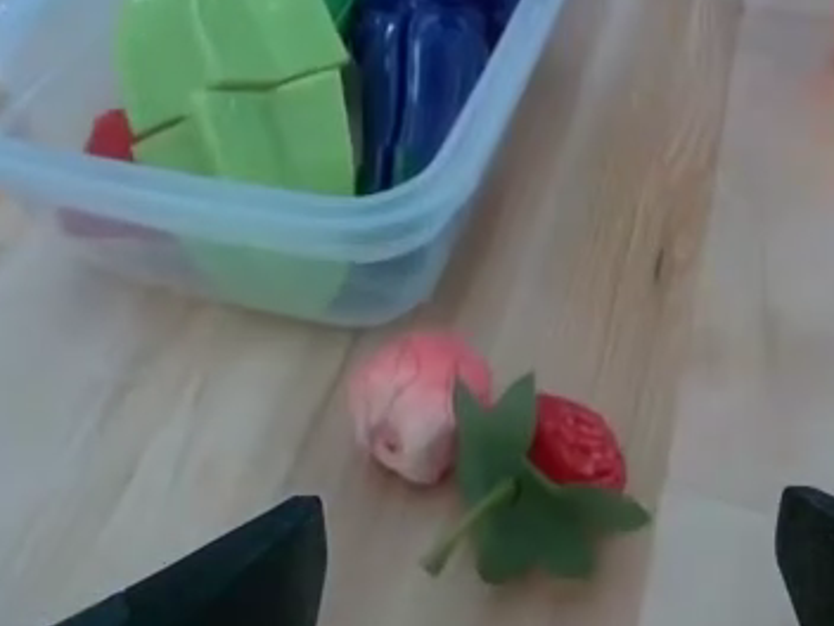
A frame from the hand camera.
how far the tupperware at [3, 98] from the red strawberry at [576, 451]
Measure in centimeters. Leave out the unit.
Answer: 15
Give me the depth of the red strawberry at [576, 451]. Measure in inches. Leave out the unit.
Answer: 5
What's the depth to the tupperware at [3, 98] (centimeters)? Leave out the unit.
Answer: 17
